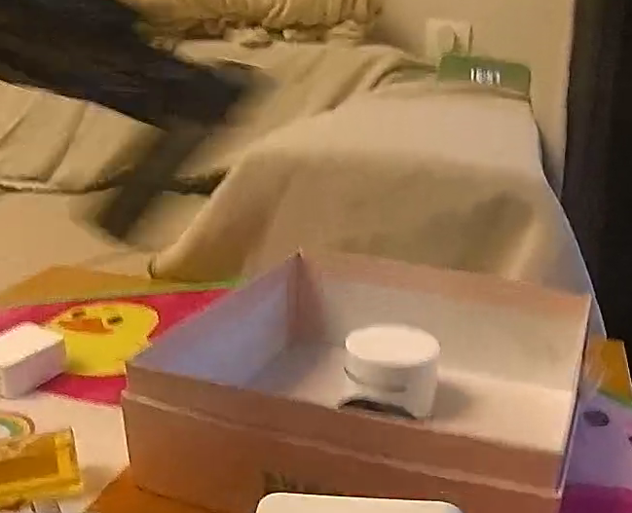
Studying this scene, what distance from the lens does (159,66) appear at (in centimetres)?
20.5

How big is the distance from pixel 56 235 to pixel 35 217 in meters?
0.116

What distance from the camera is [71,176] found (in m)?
1.317

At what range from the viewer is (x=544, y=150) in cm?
88.7

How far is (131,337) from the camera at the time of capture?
1.695 feet

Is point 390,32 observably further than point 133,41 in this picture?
Yes

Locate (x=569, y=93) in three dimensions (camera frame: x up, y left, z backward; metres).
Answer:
(0.207, -0.301, -0.836)

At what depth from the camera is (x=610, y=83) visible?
34.03 inches

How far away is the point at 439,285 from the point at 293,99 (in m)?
0.802

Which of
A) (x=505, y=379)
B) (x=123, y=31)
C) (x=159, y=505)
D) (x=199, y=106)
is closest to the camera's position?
(x=123, y=31)

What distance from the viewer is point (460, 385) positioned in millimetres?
449

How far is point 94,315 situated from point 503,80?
31.51 inches

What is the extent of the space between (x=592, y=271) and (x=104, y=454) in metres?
0.848

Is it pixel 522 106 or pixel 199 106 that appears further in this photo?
pixel 522 106

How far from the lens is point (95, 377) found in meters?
0.453

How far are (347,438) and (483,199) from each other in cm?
32.1

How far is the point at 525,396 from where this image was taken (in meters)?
0.437

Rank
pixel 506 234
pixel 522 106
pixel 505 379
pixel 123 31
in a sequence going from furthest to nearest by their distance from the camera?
pixel 522 106
pixel 506 234
pixel 505 379
pixel 123 31

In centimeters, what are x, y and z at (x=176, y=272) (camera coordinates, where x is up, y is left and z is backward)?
(-1.2, 12.5, -64.4)

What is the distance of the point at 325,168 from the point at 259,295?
18.3cm

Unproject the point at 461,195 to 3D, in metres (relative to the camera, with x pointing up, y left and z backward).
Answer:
(0.050, -0.112, -0.561)

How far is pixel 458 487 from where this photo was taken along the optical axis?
0.267 metres

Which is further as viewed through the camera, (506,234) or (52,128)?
(52,128)
